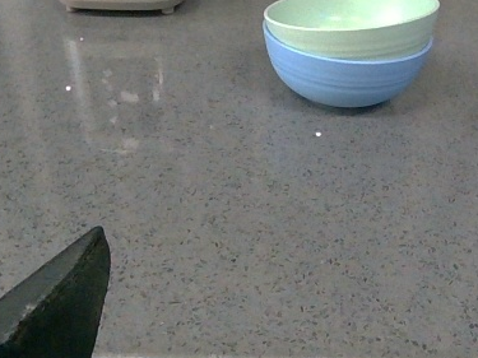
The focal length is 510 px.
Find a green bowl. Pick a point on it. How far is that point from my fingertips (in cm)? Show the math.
Where the fingertips would meet: at (313, 247), depth ≈ 10.2 cm
Green bowl: at (369, 12), depth ≈ 44.8 cm
Ahead = object depth - fingertip depth = 44.8 - 10.2 = 34.6 cm
Right of the fingertips ≈ 7.9 cm
Down from the fingertips ≈ -13.4 cm
Straight-line distance = √(ahead² + right² + down²) = √(34.6² + 7.9² + (-13.4)²) = 37.9 cm
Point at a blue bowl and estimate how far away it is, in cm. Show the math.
Position in the image: (335, 82)
Opposite edges: (272, 63), (416, 75)
Apparent size = √((416 - 272)² + (75 - 63)²) = 144 px
True size ≈ 10.9 cm
Distance = focal length × true size / apparent size = 510 × 10.9 / 144 = 38.6 cm
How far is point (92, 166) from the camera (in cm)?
33.6
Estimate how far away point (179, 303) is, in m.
0.244
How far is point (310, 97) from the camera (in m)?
0.394
